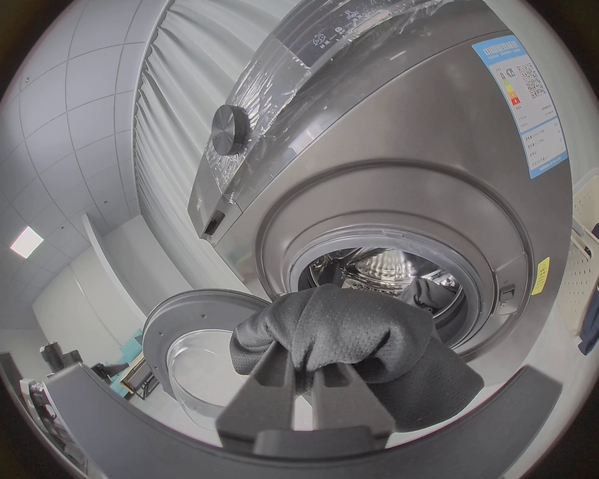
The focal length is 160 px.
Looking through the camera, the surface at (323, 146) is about 13.1cm away.
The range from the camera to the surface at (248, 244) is 28.5cm.
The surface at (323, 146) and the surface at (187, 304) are 36.8cm apart.
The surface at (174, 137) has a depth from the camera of 97.9cm.
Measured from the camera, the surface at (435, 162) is 9.6cm away.
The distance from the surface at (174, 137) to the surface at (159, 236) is 272.6cm.
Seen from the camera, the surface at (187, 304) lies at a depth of 28.3cm.
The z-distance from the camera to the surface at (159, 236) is 275.5cm.
